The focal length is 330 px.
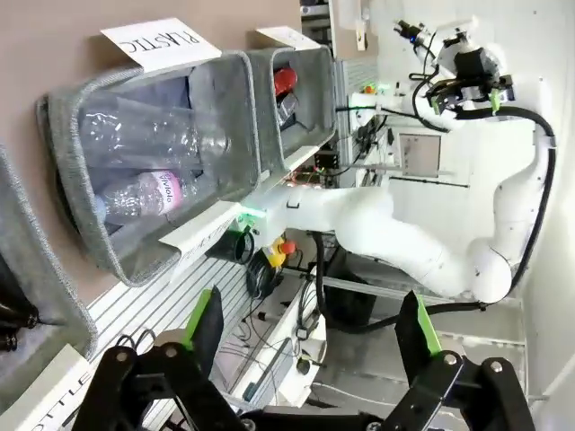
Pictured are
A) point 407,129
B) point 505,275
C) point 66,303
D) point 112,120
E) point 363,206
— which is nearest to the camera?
point 66,303

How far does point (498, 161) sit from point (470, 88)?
291.8cm

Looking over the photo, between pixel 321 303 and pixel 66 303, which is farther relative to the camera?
pixel 321 303

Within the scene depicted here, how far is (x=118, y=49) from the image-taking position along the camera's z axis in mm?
332

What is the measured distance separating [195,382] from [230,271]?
826 millimetres

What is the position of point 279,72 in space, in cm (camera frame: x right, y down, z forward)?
(-1.7, -31.3, 64.0)

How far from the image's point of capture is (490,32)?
215.7 centimetres

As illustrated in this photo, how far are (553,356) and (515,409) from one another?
3030mm

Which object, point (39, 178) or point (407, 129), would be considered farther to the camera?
point (407, 129)

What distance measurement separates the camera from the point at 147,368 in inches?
3.51

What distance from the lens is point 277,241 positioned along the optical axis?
1.004 metres

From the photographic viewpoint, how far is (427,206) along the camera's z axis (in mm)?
3300

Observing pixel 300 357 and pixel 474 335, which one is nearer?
pixel 300 357

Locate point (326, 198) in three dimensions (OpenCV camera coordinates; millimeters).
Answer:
(94, -52, 784)

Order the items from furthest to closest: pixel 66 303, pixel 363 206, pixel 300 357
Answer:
pixel 300 357, pixel 363 206, pixel 66 303

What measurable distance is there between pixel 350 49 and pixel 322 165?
2.355 feet

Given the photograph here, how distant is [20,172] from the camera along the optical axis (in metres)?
0.255

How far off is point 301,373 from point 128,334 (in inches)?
32.15

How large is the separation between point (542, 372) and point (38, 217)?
327.5cm

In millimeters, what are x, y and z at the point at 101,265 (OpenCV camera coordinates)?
(-202, 49, 312)

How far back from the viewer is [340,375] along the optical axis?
2.753 m

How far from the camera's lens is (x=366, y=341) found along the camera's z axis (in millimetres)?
2949

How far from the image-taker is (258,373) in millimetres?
886
